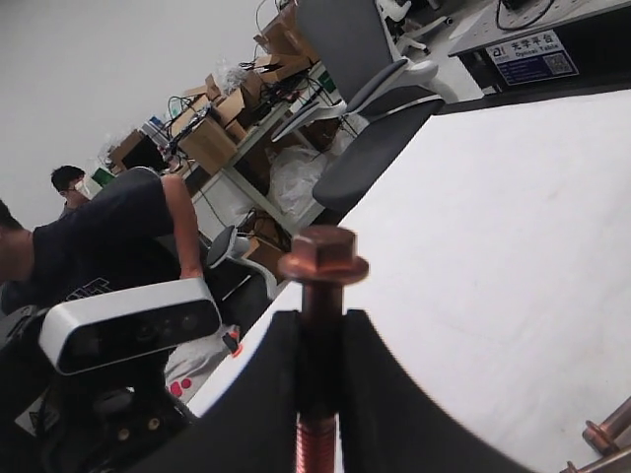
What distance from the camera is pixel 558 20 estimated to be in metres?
0.538

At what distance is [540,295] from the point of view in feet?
1.177

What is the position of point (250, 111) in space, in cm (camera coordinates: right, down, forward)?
(-32.3, -47.5, 225.2)

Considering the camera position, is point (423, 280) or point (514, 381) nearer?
point (514, 381)

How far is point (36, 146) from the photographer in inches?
121.99

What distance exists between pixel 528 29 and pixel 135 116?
3.101m

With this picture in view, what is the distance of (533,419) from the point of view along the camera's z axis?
29.7cm

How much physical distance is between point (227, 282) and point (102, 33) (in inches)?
91.91

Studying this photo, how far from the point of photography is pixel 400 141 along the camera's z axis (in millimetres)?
1506

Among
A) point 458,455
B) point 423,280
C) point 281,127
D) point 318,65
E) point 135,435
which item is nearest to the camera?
point 458,455

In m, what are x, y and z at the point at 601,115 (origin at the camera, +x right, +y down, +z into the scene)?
(0.262, -0.091, 0.454)

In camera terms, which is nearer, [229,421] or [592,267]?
[229,421]

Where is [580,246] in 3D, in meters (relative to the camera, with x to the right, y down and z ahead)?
(0.194, 0.025, 0.364)

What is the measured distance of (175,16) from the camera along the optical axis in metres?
3.254

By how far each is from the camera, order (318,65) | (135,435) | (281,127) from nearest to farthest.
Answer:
(135,435), (281,127), (318,65)

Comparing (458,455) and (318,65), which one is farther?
(318,65)

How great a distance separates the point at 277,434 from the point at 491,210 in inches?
17.21

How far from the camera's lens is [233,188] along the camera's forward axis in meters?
2.595

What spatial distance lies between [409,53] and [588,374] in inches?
138.47

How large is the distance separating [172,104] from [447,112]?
239.5cm

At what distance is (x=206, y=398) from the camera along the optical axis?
604 mm

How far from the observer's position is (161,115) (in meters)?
3.319

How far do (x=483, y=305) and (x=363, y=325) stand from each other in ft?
1.020
